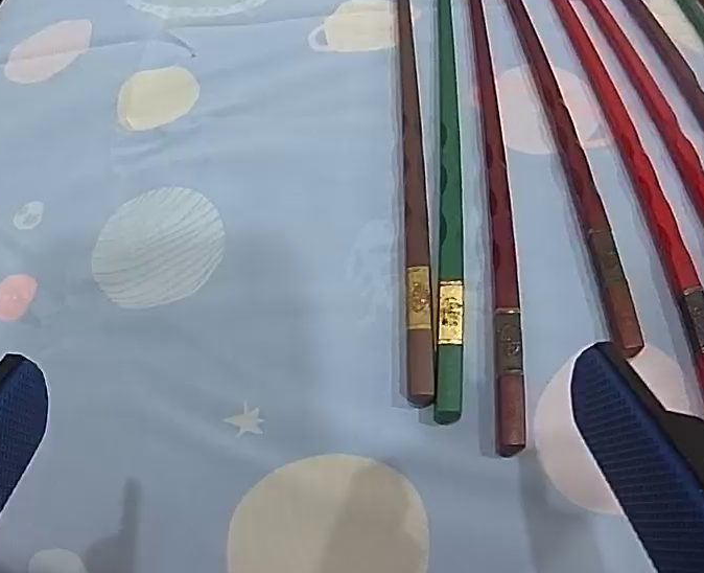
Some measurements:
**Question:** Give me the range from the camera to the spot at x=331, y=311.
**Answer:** Seen from the camera, the spot at x=331, y=311 lies at a depth of 191 millimeters.

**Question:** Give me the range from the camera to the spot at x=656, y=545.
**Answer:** Seen from the camera, the spot at x=656, y=545 lies at a depth of 87 millimeters.

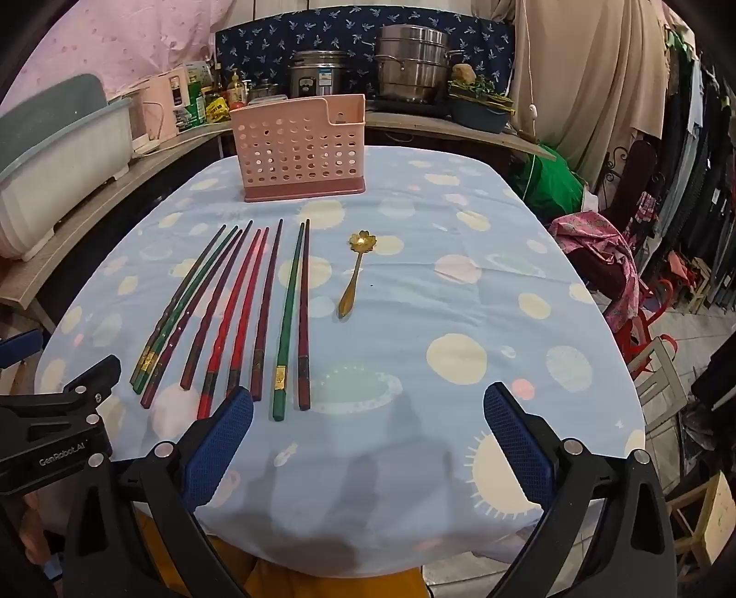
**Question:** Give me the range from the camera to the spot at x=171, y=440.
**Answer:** Seen from the camera, the spot at x=171, y=440 lies at a depth of 150 millimeters.

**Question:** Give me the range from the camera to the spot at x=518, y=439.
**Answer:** Seen from the camera, the spot at x=518, y=439 lies at a depth of 81 millimeters.

